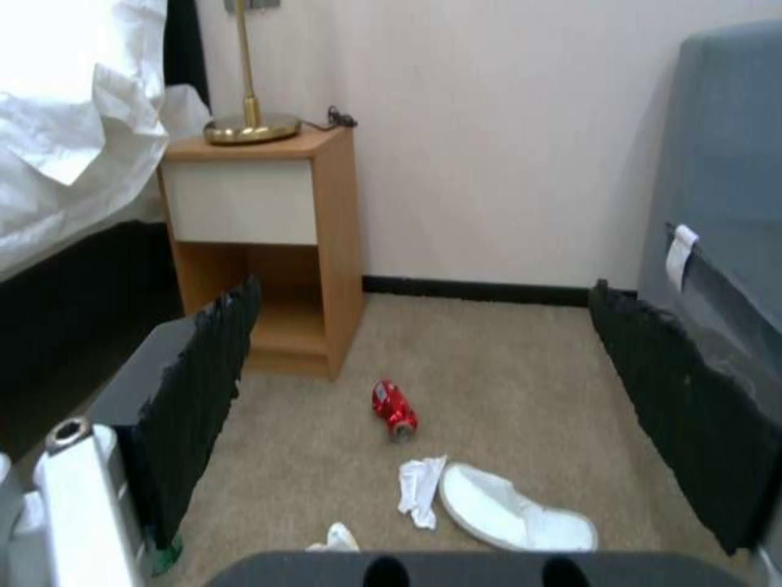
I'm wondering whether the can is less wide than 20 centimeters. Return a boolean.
true
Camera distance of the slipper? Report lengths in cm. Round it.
68
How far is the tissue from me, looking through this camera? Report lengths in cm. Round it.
75
